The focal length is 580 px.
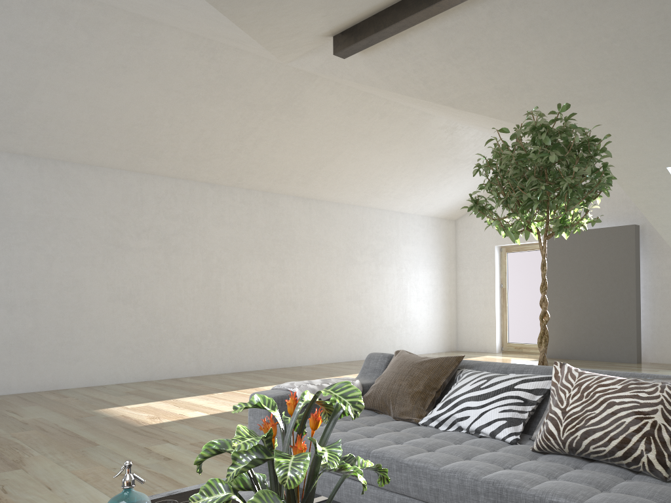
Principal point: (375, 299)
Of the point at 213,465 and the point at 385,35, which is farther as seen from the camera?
the point at 385,35

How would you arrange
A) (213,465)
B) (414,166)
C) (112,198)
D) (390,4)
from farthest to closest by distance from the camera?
1. (414,166)
2. (112,198)
3. (390,4)
4. (213,465)

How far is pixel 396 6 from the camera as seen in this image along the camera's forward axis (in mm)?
5165

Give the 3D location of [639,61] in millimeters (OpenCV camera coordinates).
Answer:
(2335, -2109, 5141)

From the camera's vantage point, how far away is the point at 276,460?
3.72 feet

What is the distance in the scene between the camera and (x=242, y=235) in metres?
8.77

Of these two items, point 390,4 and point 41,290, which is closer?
point 390,4

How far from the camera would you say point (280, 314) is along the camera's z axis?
30.3 feet

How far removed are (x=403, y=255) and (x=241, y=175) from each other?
3841mm

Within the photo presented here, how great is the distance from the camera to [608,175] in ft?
9.16

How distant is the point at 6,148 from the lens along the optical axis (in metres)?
6.59

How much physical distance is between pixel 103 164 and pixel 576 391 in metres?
6.96

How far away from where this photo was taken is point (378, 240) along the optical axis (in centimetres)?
1076

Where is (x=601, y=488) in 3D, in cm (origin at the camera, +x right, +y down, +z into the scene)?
(70, 58, 180)

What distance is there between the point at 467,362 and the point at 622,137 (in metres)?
4.38

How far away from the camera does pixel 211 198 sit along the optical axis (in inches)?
332

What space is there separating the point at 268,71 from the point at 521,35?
2.86 metres

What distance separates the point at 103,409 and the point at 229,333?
307cm

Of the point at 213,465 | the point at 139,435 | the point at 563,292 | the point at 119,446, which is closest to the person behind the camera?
the point at 213,465

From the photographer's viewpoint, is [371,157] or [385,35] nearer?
[385,35]

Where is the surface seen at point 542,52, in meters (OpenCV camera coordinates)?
(1.54, -2.27, 5.34)

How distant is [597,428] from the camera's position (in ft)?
6.59

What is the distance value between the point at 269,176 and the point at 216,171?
82 cm
